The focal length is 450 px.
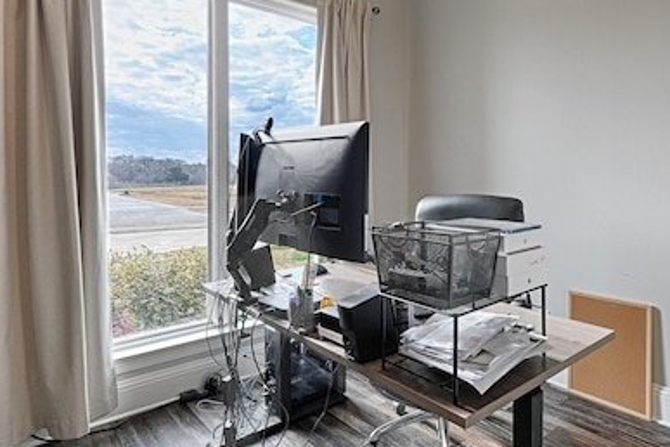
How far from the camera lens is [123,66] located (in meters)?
2.28

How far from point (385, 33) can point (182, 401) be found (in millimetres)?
2570

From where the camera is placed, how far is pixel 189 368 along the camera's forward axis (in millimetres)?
2503

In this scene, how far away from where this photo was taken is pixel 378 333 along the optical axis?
1203 mm

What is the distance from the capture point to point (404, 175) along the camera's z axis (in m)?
3.30

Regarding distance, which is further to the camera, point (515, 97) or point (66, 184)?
point (515, 97)

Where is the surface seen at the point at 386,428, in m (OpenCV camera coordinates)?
(0.23, 0.84, 2.01)

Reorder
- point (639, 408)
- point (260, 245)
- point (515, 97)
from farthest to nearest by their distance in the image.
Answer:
1. point (515, 97)
2. point (639, 408)
3. point (260, 245)

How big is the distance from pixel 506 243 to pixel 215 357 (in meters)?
1.93

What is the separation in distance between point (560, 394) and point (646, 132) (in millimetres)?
1413

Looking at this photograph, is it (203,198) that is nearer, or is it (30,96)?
(30,96)

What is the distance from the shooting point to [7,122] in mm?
1869

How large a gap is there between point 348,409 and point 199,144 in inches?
61.7

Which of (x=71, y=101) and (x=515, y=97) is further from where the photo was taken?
(x=515, y=97)

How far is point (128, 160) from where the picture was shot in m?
2.35

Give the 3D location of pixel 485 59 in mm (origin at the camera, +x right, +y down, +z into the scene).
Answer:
(951, -1032, 2680)

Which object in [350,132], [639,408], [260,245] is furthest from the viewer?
[639,408]

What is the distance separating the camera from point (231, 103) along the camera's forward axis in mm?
2568

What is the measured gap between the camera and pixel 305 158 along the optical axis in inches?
55.6

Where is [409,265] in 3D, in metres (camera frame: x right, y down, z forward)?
(0.19, 0.10, 1.13)

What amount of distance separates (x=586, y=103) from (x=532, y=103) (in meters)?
0.30

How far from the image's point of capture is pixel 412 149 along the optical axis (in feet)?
10.6

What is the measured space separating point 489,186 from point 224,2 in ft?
6.17
